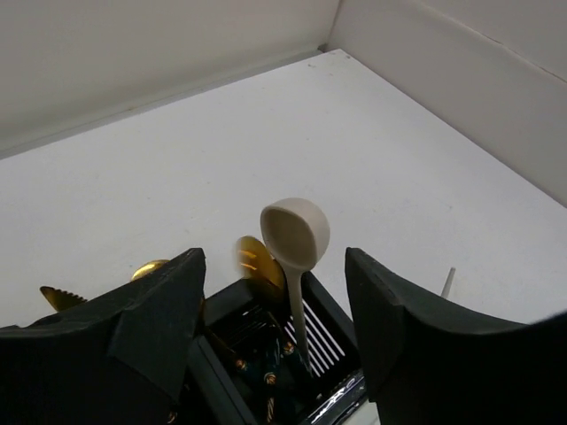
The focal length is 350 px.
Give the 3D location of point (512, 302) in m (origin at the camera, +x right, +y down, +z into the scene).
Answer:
(0.278, 0.104, 0.421)

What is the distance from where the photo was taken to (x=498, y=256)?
0.461 m

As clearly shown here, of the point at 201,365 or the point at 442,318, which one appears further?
the point at 201,365

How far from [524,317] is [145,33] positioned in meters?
0.600

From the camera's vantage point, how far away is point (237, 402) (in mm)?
191

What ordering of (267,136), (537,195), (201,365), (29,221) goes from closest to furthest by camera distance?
(201,365)
(29,221)
(267,136)
(537,195)

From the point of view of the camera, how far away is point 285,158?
0.495m

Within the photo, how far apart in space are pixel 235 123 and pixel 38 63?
0.246 meters

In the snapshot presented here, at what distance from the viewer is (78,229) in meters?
0.373

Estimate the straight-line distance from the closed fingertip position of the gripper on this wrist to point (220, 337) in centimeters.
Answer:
10.7

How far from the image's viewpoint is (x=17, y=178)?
1.299 feet

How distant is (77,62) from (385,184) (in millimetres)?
435

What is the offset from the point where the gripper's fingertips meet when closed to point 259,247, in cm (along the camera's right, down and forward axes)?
(-1.2, 0.4, 8.5)

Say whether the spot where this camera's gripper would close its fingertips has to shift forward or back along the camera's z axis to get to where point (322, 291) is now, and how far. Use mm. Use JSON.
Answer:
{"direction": "forward", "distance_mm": 89}

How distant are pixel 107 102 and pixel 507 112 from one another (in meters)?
0.613

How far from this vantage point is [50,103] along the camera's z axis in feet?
1.435

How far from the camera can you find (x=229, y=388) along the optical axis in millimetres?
194

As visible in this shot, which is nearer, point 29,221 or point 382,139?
point 29,221

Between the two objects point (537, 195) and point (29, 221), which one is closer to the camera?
point (29, 221)

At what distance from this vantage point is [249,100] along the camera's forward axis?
1.832 ft

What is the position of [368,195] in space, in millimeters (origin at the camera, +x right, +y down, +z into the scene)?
(114, -31, 483)

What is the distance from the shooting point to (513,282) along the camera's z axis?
439 mm

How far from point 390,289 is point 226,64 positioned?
1.934ft

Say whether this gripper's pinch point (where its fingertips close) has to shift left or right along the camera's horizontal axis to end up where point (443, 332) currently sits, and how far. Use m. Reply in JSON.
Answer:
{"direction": "right", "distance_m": 0.032}

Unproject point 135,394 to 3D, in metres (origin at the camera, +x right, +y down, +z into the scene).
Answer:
(-0.036, 0.042, 0.082)

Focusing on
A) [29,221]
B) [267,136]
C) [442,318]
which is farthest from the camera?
[267,136]

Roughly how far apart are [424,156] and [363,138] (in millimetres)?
103
